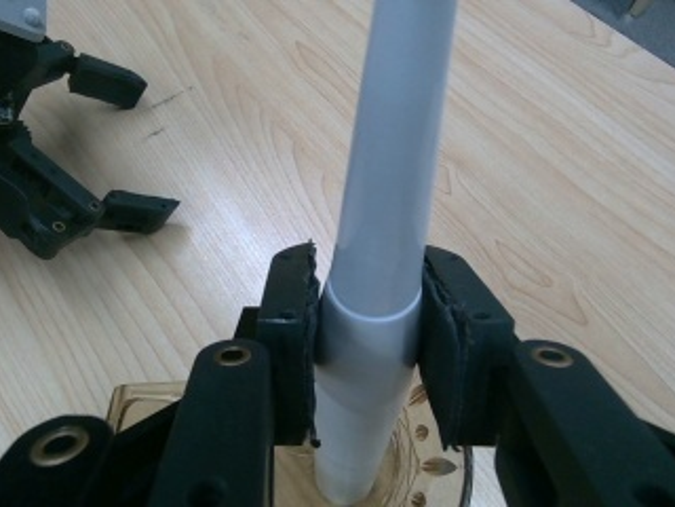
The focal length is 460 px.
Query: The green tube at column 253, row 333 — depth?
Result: Not visible.
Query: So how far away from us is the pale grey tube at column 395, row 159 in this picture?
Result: Approx. 7.6 centimeters.
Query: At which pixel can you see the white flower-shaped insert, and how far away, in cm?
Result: No white flower-shaped insert visible.
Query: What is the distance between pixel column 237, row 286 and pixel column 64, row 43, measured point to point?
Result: Approx. 17.1 centimeters.
